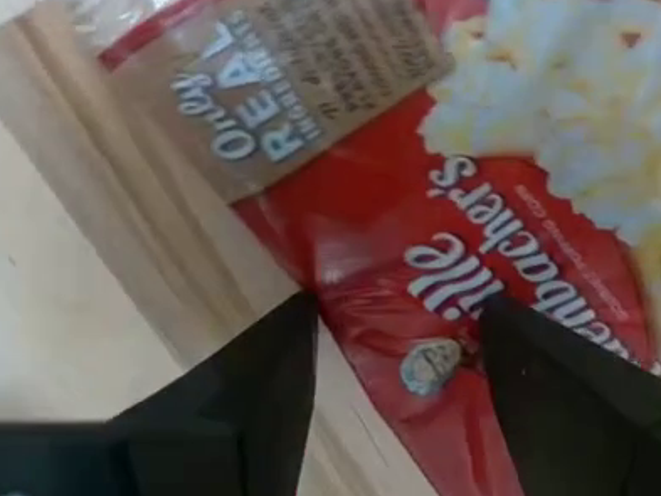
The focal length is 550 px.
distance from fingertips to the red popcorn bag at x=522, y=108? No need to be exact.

5 centimeters

